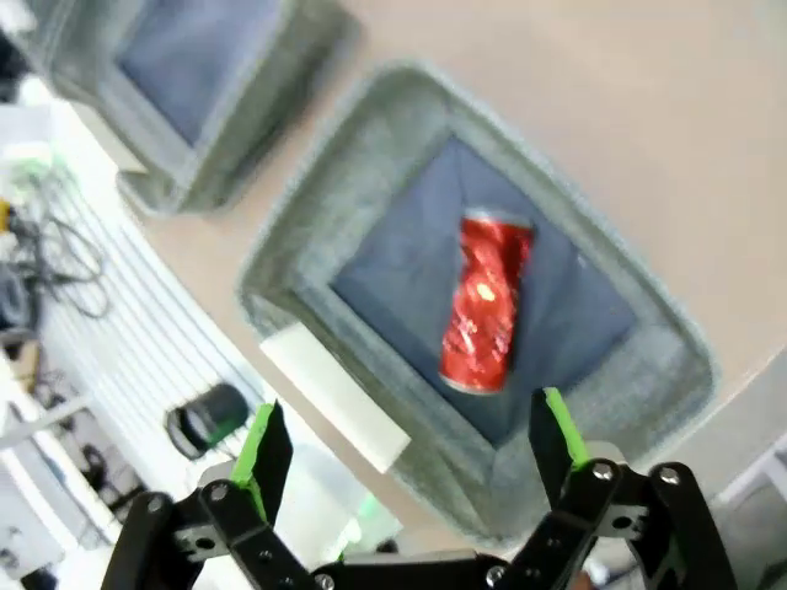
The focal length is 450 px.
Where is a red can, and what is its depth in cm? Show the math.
Position in the image: (487, 305)
Endpoints: (470, 392), (499, 216)
Apparent span = sqrt((499 - 470)**2 + (392 - 216)**2) = 178 px
True span ~ 12.7 cm
Distance = focal length * true span / apparent span = 450 * 12.7 / 178 = 32.1 cm
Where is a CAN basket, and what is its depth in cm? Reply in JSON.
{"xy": [308, 234], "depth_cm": 35.3}
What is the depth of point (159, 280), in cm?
62.0
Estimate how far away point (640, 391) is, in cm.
29.2
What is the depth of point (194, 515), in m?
0.093
